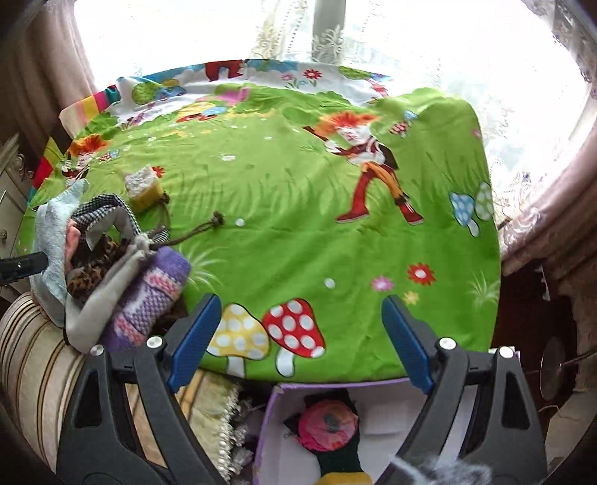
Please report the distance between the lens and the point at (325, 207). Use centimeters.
27.3 cm

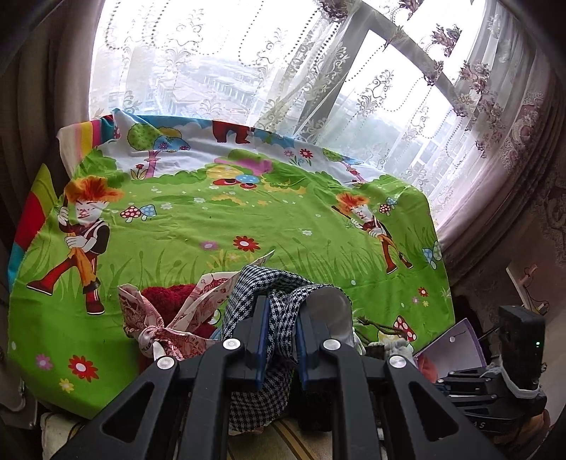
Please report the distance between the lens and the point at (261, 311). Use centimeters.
10.5 cm

